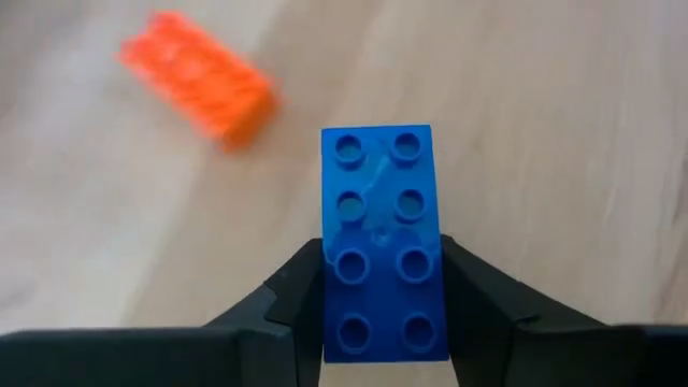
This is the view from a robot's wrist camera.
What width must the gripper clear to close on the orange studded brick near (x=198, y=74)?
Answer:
3.4 cm
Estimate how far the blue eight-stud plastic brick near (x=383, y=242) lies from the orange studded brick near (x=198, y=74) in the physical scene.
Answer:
11.0 cm
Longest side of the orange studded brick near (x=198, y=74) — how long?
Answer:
6.7 cm
